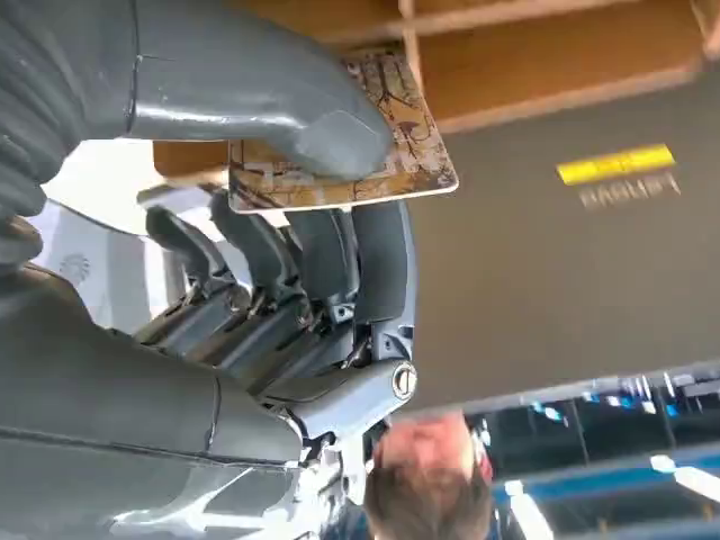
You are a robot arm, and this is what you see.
> Can you tell if point <456, 239> is closer to the camera than point <455, 399>?
Options: Yes | No
No
> Can you tell if point <452, 78> is closer to the camera than point <650, 162>?
Options: No | Yes
Yes
> Can you tell if point <554, 342> is closer to the camera than point <471, 195>?
Options: Yes | No
Yes
> What's the camera's distance to point <712, 246>?
Options: 159 millimeters | 279 millimeters
279 millimeters
